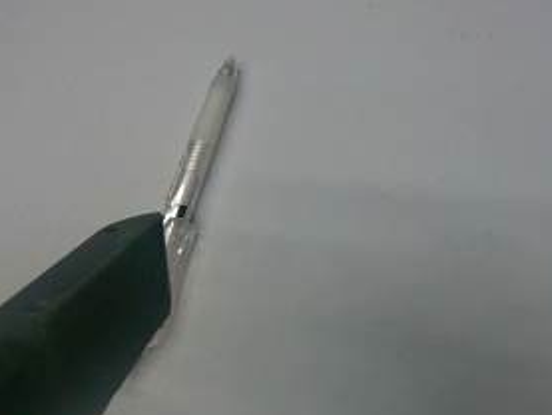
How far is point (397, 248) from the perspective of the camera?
15.8 cm

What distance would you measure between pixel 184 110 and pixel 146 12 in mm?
89

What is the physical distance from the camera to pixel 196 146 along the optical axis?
194 mm

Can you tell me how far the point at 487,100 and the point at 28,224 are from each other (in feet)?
0.686

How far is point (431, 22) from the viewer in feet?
0.683

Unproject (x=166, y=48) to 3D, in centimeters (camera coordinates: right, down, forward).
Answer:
(-5.9, -8.7, 24.3)

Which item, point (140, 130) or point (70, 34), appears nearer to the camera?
point (140, 130)

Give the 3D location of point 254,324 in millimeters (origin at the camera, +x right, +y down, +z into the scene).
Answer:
(-7, 42, 158)

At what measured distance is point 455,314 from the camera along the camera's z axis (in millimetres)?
141

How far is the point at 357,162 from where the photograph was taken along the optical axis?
0.588ft

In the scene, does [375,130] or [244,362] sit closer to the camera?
[244,362]

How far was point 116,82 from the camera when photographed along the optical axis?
0.238 metres

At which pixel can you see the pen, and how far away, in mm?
(202, 144), 194 mm

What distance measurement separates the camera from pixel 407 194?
167mm

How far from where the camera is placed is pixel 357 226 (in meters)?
0.165

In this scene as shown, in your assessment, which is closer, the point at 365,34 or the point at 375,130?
the point at 375,130

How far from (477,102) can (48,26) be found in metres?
0.257

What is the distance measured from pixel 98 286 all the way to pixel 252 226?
10.7 centimetres
